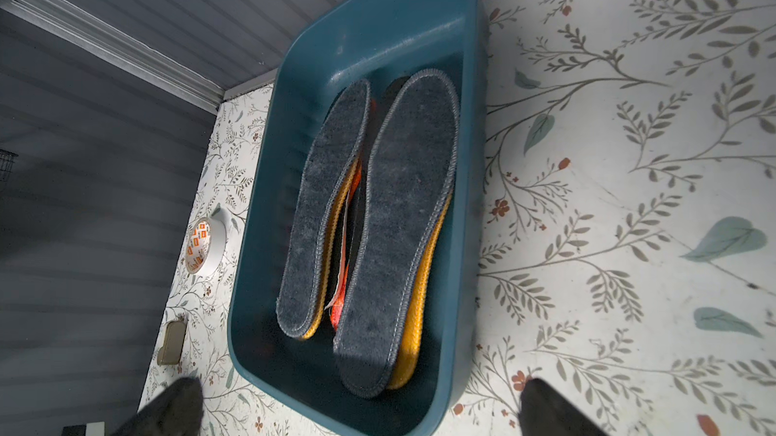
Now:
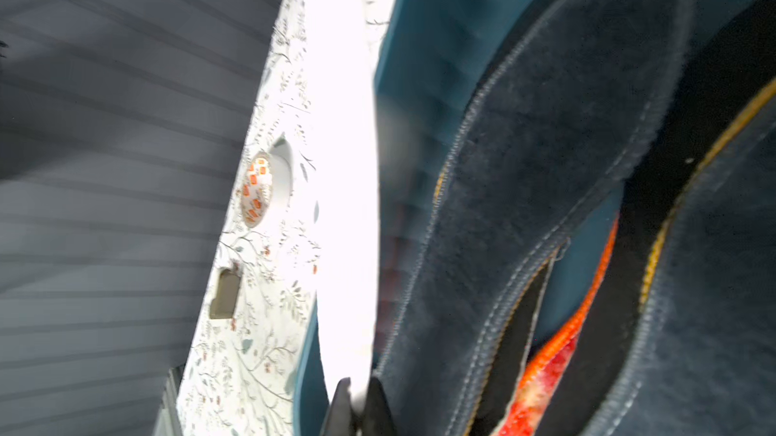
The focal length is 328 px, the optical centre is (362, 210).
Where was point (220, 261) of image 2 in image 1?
[167, 321]
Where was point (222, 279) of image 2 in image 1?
[170, 328]
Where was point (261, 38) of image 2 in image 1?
[200, 149]
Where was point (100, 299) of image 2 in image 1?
[43, 384]
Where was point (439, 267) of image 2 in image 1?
[301, 221]
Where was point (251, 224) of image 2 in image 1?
[194, 270]
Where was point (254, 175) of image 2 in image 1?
[196, 238]
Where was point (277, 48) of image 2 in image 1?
[212, 151]
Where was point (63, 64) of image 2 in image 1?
[40, 175]
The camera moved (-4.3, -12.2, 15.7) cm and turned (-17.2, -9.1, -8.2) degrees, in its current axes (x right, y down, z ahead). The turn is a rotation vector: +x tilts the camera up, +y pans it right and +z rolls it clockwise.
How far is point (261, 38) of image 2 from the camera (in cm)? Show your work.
Match in image 1: (200, 149)
Lens distortion: small, but non-square pixels can throw off triangulation
Depth by eye: about 54.9 cm
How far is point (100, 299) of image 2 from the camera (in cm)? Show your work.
Match in image 1: (43, 384)
Lens distortion: small, but non-square pixels can throw off triangulation
Depth by eye: about 54.0 cm
